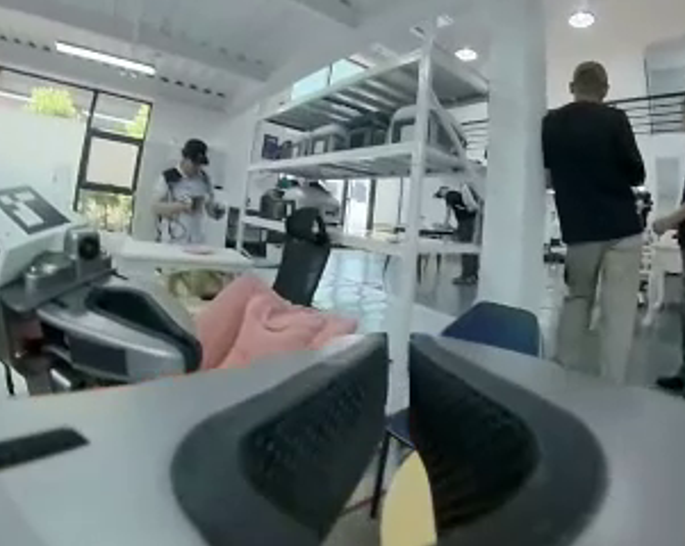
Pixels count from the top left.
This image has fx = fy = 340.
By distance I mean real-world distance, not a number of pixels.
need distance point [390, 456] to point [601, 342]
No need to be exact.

Looks like 1.04 m.

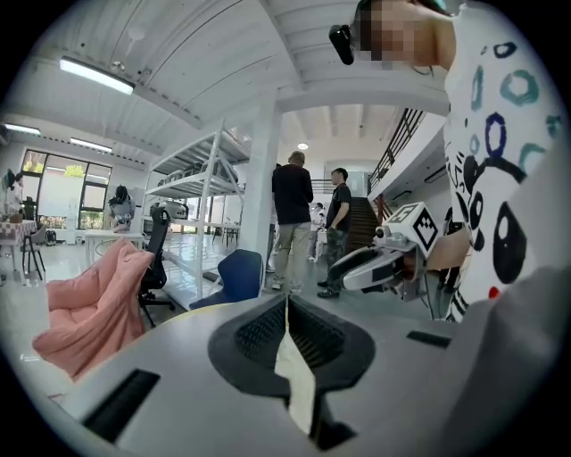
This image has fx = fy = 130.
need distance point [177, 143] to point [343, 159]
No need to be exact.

Looks like 7.39 m.

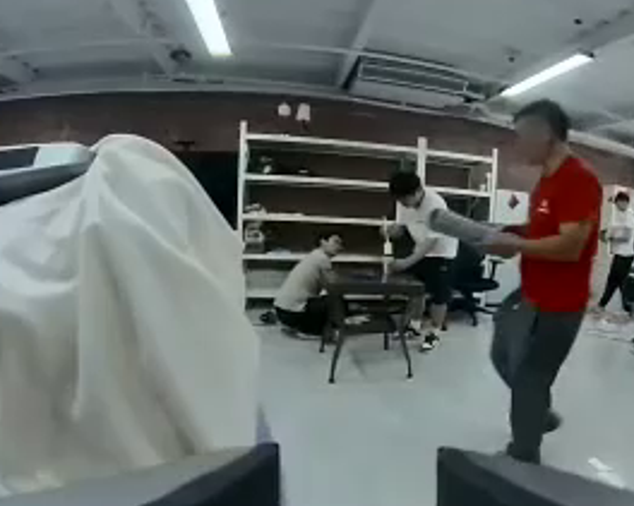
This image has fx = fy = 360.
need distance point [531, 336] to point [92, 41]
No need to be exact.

Looks like 4.56 m.

